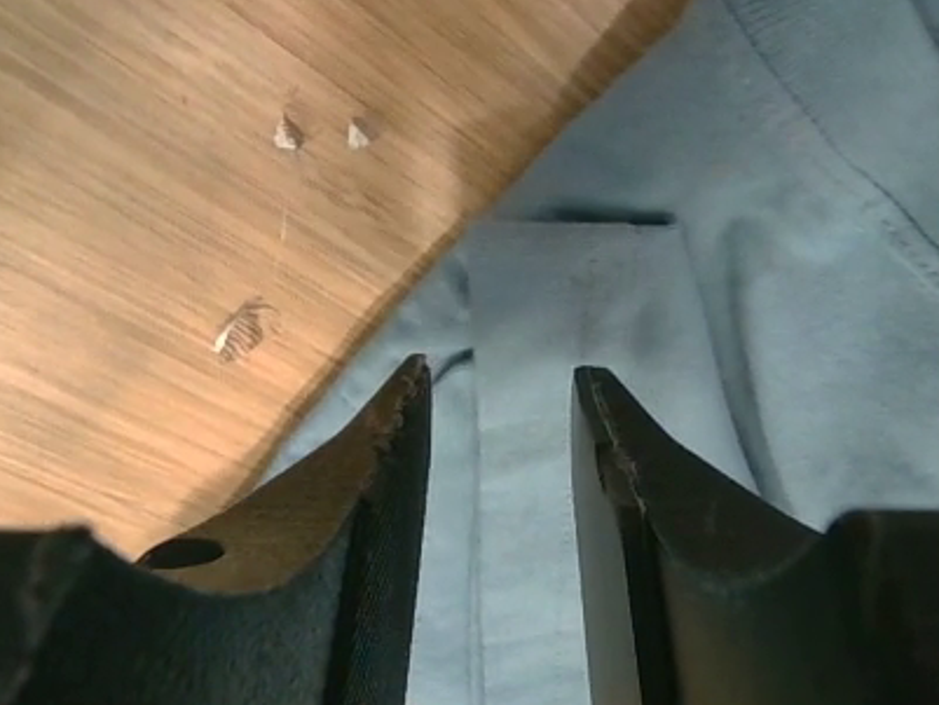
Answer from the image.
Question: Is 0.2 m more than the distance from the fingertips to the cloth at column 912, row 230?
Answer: yep

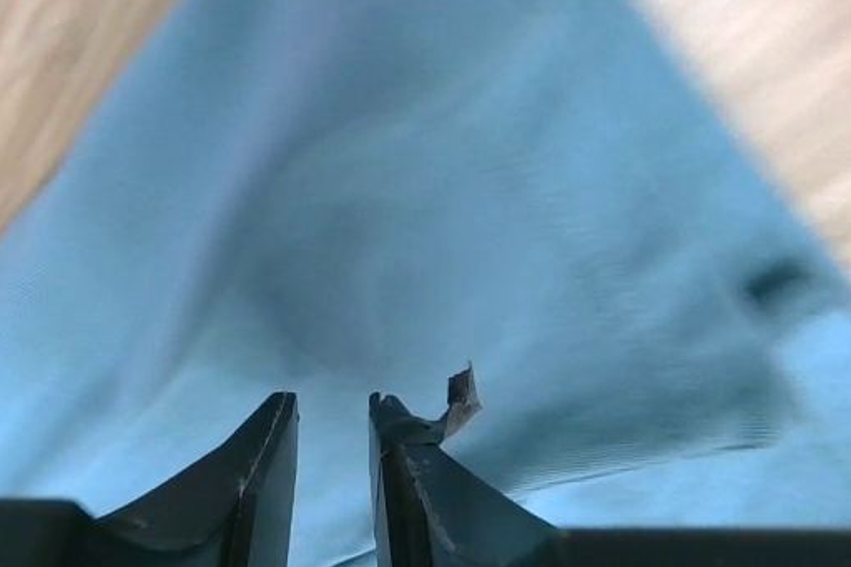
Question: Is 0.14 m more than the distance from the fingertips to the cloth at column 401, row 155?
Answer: yep

